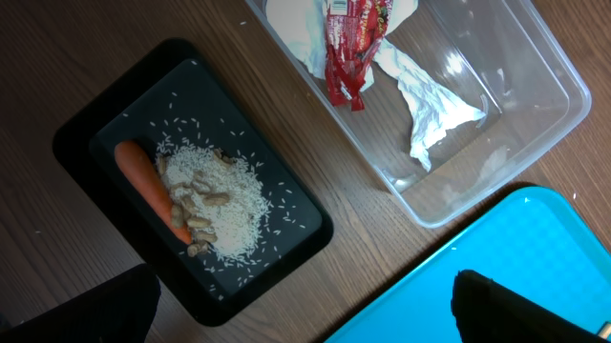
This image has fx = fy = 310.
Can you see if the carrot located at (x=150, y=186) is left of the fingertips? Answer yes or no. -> Yes.
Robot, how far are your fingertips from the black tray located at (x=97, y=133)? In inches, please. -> 14.3 inches.
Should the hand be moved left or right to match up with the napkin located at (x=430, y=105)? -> Right.
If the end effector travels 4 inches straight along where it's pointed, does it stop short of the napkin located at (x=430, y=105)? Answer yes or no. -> Yes.
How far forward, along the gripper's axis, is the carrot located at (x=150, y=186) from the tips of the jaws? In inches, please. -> 9.1 inches.
